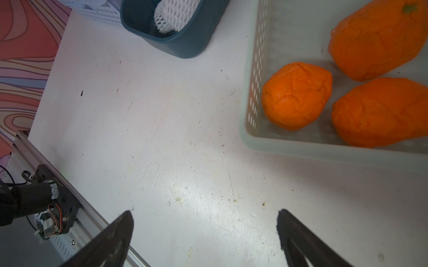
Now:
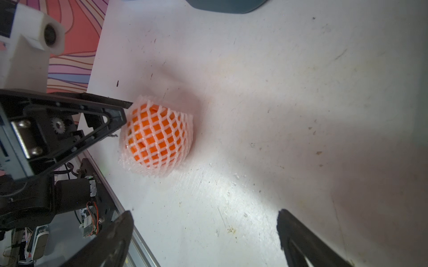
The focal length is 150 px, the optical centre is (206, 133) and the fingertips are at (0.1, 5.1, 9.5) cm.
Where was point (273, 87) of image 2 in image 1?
[202, 107]
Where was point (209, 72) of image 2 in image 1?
[164, 93]
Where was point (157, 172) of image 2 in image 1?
[123, 168]
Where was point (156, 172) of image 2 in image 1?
[122, 168]
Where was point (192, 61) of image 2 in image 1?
[151, 84]
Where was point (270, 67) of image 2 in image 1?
[200, 95]
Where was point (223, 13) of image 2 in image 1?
[173, 55]
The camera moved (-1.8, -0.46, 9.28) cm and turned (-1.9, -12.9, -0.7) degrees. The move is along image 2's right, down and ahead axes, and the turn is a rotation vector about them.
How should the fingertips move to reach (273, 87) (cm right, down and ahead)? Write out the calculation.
Match in image 1: (202, 107)
Lens distortion: small
With the camera's turn undone = (202, 107) rotated by (1.9, 12.9, 0.7) degrees = (237, 101)
Disparity in x = 237 - 273 = -36 px
Pixels from centre = 237 - 206 = 31 px
Depth = (focal length * move right - pixels from centre * move ahead) / disparity = (150 * (-1.8) - 31 * 9.28) / (-36) = (-270 - 287.68) / (-36) = -557.68 / (-36) = 15.5 cm
Right of the camera ~ 7.0 cm
Down from the camera ~ -4.4 cm
From the fingertips = (right, down, depth) - fingertips = (7.0, -4.4, 15.5) - (0.1, 5.1, 9.5) = (6.9, -9.5, 6.0) cm
If I closed now, would that point be between the fingertips? no
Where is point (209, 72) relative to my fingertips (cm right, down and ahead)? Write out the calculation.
Match in image 1: (164, 93)
Lens distortion: small
With the camera's turn undone = (164, 93) rotated by (1.9, 12.9, 0.7) degrees = (199, 89)
Disparity in y = 89 - 72 = 17 px
Pixels from centre = 89 - 133 = -44 px
Depth = (focal length * move down - pixels from centre * move ahead) / disparity = (150 * (-0.46) - (-44) * 9.28) / 17 = (-69 - (-408.32)) / 17 = 339.32 / 17 = 20.0 cm
Right of the camera ~ 0.4 cm
Down from the camera ~ -7.6 cm
From the fingertips = (right, down, depth) - fingertips = (0.4, -7.6, 20.0) - (0.1, 5.1, 9.5) = (0.3, -12.7, 10.5) cm
If I closed now, would that point be between the fingertips? no
